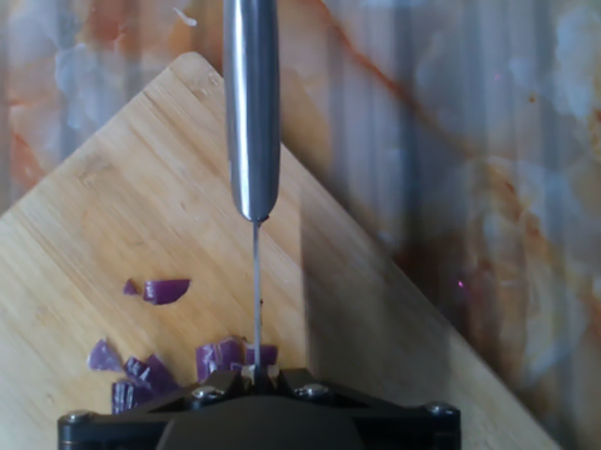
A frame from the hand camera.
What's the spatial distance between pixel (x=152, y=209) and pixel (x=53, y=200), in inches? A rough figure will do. The distance is about 2in.
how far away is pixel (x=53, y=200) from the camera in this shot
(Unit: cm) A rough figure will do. Approximately 31cm.
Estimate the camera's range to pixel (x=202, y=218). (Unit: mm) It's 313mm away.
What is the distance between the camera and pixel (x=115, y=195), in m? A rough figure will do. Looks like 0.31m.
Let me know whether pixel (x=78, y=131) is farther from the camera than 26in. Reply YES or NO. NO
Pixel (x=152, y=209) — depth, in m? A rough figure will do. Roughly 0.31m from the viewpoint.
